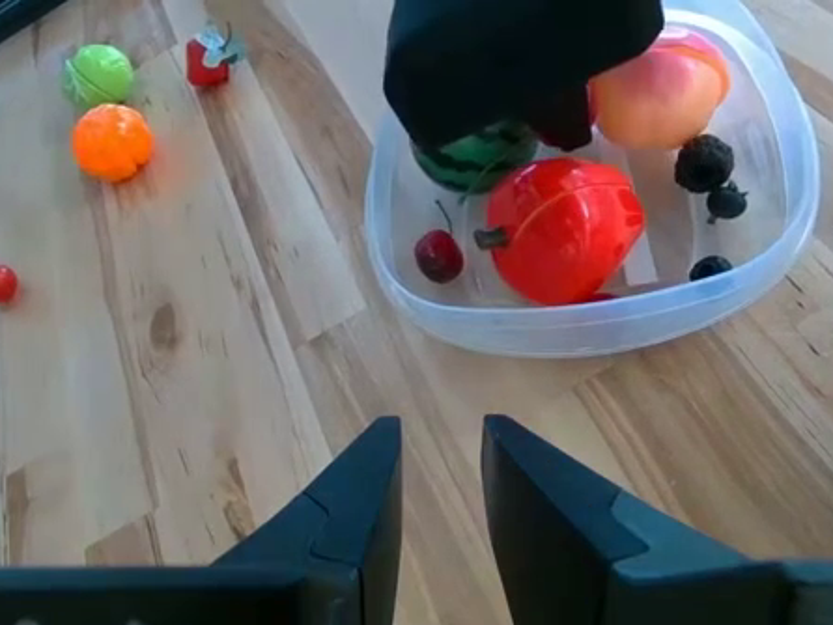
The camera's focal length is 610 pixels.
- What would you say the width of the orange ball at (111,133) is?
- 5.2 cm.
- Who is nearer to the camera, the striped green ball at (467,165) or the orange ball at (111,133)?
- The striped green ball.
